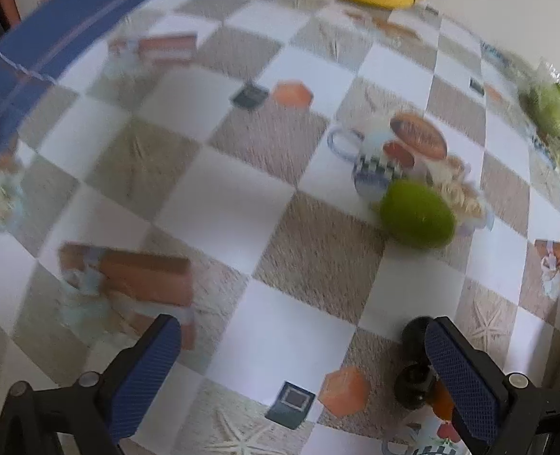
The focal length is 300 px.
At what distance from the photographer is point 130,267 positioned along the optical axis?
0.509ft

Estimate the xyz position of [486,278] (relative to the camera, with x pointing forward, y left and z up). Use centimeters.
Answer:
(17.7, -15.3, -3.8)

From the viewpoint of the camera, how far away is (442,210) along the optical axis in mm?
155

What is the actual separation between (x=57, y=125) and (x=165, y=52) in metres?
0.110

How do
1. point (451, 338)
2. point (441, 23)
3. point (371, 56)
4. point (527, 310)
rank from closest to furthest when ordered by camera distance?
1. point (451, 338)
2. point (527, 310)
3. point (371, 56)
4. point (441, 23)

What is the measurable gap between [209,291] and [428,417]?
16.0 centimetres

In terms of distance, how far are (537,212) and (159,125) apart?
338mm

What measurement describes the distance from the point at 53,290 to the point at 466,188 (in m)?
0.306

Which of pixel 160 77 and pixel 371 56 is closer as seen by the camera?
pixel 160 77

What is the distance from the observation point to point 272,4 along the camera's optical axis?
9.62 inches

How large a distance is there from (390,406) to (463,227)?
0.136 meters

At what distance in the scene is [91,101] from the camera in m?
0.188

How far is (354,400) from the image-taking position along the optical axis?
0.144 meters

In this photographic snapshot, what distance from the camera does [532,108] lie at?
0.830 feet

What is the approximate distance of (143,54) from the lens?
0.678 ft

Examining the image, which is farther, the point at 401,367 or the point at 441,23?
the point at 441,23

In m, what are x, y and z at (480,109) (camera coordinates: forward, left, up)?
(0.231, -0.202, 0.122)

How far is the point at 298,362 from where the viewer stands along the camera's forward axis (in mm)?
149

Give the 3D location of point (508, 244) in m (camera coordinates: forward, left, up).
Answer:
(0.188, -0.186, -0.013)

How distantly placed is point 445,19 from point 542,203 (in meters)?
0.295

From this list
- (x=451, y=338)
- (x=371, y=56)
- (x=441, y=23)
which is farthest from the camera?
(x=441, y=23)

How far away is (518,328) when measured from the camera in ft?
0.551

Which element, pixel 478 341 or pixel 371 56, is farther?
pixel 371 56
